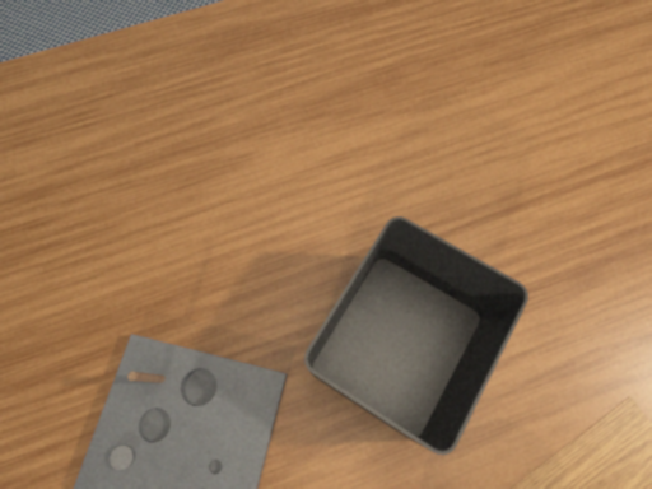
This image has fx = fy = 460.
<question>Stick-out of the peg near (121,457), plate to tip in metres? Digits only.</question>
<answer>0.006</answer>
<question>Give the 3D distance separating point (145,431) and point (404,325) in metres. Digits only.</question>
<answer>0.214</answer>
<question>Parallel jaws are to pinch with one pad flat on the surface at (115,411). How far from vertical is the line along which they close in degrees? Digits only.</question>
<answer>0</answer>
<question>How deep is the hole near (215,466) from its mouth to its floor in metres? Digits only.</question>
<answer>0.005</answer>
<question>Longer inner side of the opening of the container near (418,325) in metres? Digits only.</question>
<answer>0.112</answer>
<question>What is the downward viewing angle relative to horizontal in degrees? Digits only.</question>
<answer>72</answer>
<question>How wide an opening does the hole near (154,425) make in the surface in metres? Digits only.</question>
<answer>0.024</answer>
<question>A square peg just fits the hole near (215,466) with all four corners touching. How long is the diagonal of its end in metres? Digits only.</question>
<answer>0.010</answer>
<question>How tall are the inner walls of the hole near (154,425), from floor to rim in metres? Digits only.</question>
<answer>0.007</answer>
